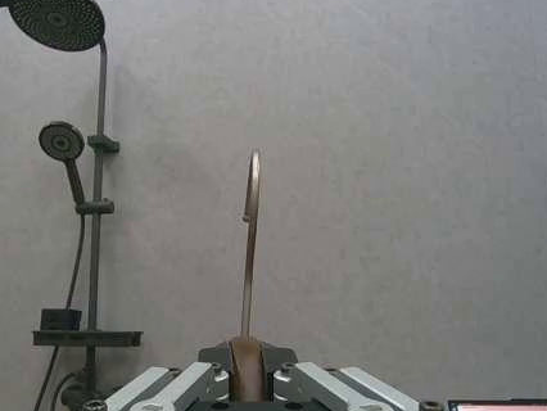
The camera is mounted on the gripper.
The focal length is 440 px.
Input: What's the depth of the spot at pixel x=215, y=254 in this frame?
Output: About 1.24m.
Input: checking depth order, the spot at pixel x=502, y=71 or the spot at pixel x=46, y=129 nearer the camera?
Output: The spot at pixel x=46, y=129.
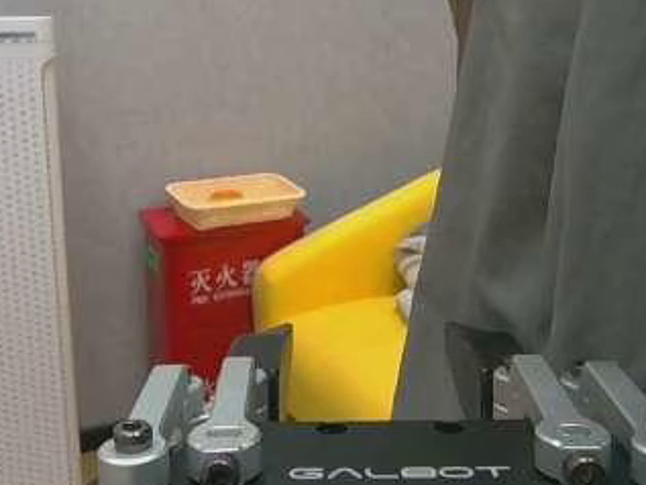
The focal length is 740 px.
Input: What's the depth of the spot at pixel x=408, y=15 in this frame?
Output: About 2.03m.
